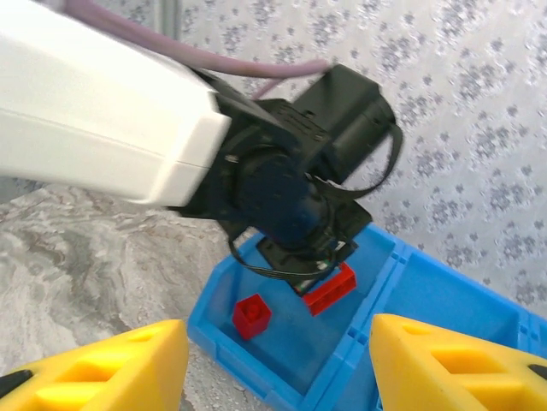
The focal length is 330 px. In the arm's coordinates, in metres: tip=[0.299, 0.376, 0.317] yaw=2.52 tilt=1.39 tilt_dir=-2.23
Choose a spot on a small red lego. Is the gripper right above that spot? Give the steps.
Small red lego: at (251, 317)
Spot straight below the gripper: below the image
Error right in the image ~ 0.018 m
Error up in the image ~ 0.186 m
Image right, in the arm's axes = (cos(yaw), sin(yaw)) = (cos(2.52), sin(2.52)) = (-0.813, 0.582)
Image up, in the arm's axes = (-sin(yaw), cos(yaw)) = (-0.582, -0.813)
Move = error right * image right + error up * image up = 0.018 * (-0.813, 0.582) + 0.186 * (-0.582, -0.813) = (-0.123, -0.141) m
Goal = tip + move = (0.299, 0.376) + (-0.123, -0.141) = (0.176, 0.235) m
Distance to move = sqrt((-0.123)**2 + (-0.141)**2) = 0.187 m
Lined up (within 0.02 m)? 0.187 >= 0.02, so no
